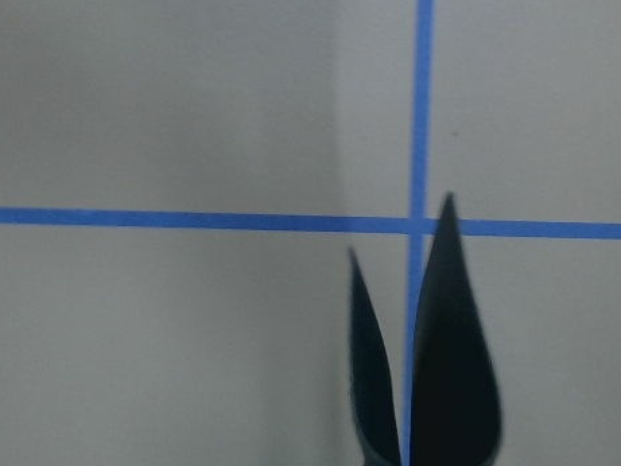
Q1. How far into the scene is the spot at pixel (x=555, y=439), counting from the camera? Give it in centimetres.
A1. 39.4 centimetres

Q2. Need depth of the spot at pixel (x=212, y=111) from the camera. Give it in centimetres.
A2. 37.8 centimetres

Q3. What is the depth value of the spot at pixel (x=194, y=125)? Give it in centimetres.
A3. 37.9 centimetres

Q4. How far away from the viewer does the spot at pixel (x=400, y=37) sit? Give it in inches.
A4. 14.4 inches

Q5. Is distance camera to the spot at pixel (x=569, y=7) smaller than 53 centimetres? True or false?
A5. True

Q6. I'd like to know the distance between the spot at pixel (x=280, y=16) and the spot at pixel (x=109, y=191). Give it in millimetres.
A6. 148 millimetres

